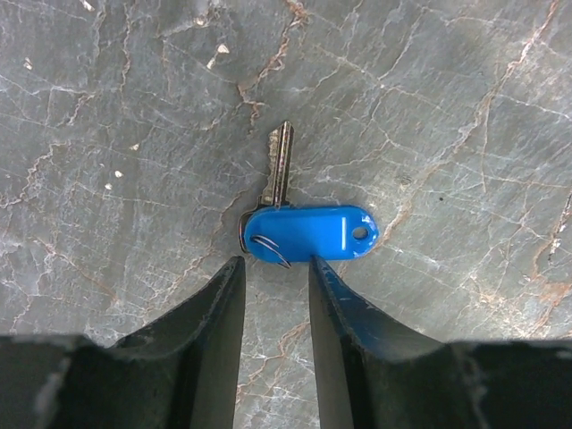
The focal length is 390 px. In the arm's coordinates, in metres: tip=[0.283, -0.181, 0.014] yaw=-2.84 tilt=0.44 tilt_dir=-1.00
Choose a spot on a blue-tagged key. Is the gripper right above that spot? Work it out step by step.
Blue-tagged key: at (289, 234)
Spot straight below the gripper: (275, 264)
Error right in the picture: about 0.005 m
Error up in the picture: about 0.014 m
Picture right, in the arm's axes = (cos(yaw), sin(yaw)) = (cos(-2.84), sin(-2.84)) = (-0.955, -0.297)
Picture up, in the arm's axes = (-sin(yaw), cos(yaw)) = (0.297, -0.955)
Move = error right * picture right + error up * picture up = 0.005 * (-0.955, -0.297) + 0.014 * (0.297, -0.955) = (-0.001, -0.015) m
Goal = tip + move = (0.283, -0.181) + (-0.001, -0.015) = (0.282, -0.196) m
Length of the move = sqrt((-0.001)^2 + (-0.015)^2) = 0.015 m
Lined up (within 0.02 m)? 0.015 < 0.02, so yes
